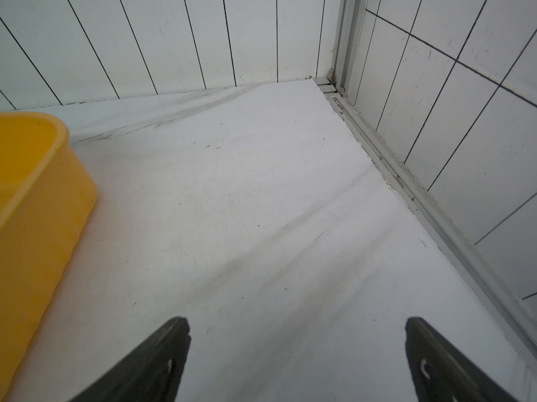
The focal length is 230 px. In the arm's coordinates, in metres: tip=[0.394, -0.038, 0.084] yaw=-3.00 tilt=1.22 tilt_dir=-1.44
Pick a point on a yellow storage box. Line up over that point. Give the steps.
Yellow storage box: pixel (38, 183)
Going straight down, the gripper lands at: (293, 364)
Gap right in the image ≈ -0.171 m
Gap up in the image ≈ 0.079 m
Image right, in the arm's axes = (cos(yaw), sin(yaw)) = (cos(-3.00), sin(-3.00)) = (-0.990, -0.141)
Image up, in the arm's axes = (-sin(yaw), cos(yaw)) = (0.141, -0.990)
Move = gap right × image right + gap up × image up = -0.171 × (-0.990, -0.141) + 0.079 × (0.141, -0.990) = (0.180, -0.054) m
New position = tip + move = (0.394, -0.038) + (0.180, -0.054) = (0.574, -0.092) m
Length of the move = √(0.180² + (-0.054)²) = 0.188 m
Already lined up (within 0.02 m)? 0.188 ≥ 0.02, so no
